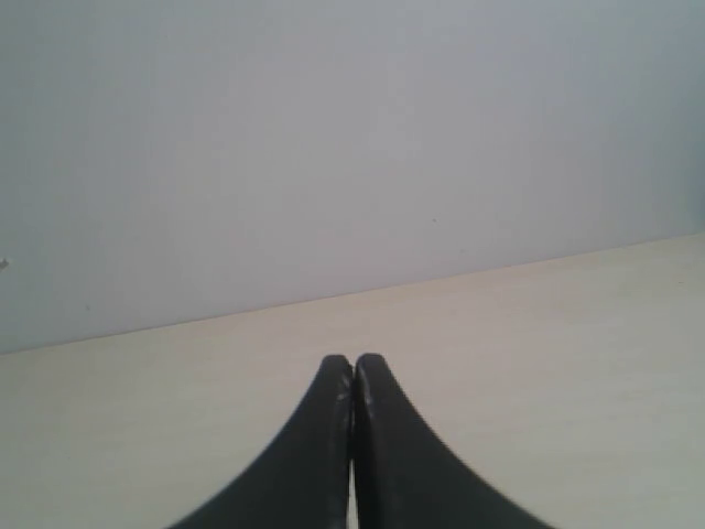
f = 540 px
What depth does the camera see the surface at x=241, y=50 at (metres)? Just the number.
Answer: 0.566
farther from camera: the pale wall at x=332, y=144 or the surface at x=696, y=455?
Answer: pale wall at x=332, y=144
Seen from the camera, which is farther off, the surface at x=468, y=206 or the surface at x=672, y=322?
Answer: surface at x=468, y=206
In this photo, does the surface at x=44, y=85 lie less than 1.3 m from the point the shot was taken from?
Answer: yes
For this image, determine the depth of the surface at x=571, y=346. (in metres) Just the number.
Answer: 0.510
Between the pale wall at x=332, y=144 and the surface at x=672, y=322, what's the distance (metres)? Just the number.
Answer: 0.386
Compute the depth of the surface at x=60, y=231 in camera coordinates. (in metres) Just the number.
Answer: 0.653
